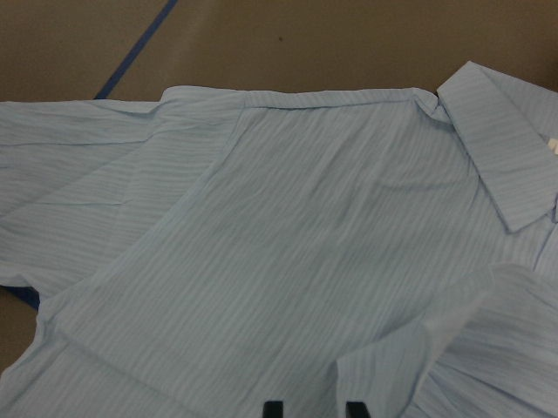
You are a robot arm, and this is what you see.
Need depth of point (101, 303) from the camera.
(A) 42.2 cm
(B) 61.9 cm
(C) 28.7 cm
(C)
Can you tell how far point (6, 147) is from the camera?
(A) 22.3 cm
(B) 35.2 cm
(B)
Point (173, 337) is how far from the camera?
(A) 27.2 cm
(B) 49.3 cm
(A)
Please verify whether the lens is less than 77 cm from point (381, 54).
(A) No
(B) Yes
(B)
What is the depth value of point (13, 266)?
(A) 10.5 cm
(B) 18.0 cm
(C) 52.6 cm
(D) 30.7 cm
(D)
